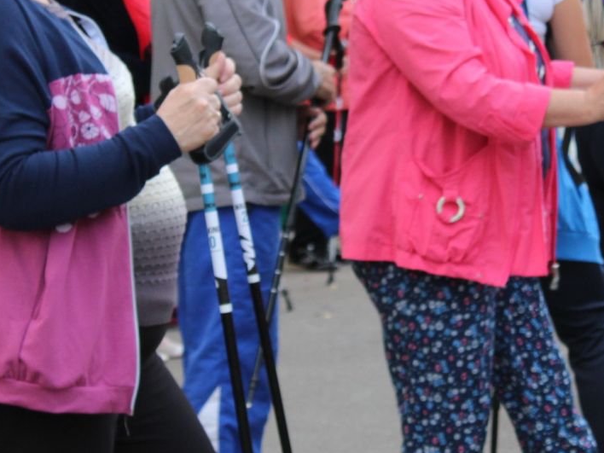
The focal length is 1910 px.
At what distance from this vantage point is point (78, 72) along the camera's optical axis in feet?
11.4

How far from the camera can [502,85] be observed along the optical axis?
14.1 feet

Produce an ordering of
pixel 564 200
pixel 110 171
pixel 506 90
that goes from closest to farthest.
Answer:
pixel 110 171, pixel 506 90, pixel 564 200

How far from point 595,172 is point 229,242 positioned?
1170 mm

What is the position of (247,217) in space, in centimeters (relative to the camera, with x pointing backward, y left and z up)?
(-552, 15, 3)

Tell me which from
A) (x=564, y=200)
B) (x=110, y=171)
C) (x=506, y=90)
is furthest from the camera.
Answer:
(x=564, y=200)

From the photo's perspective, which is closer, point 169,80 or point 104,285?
point 104,285

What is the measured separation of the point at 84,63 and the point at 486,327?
143 centimetres

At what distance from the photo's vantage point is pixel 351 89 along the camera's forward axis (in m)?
4.62

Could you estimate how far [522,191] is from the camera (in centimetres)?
453

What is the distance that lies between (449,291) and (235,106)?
1001mm

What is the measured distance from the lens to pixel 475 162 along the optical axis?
446 centimetres

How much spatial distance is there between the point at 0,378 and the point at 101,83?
0.56 m

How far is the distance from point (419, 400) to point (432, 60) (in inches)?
31.9

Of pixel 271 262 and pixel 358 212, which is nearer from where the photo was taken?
pixel 358 212

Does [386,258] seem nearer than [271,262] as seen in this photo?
Yes

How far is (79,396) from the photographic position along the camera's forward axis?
11.1 ft

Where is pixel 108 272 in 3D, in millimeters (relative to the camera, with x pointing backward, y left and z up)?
(-3451, 343, -81)

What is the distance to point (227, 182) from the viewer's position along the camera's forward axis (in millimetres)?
5491

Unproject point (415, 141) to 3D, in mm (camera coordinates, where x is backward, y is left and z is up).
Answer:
(-4458, -264, 199)

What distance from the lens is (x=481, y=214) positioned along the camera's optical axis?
4.42 metres

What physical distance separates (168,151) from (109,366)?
391mm

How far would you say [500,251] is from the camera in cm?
445
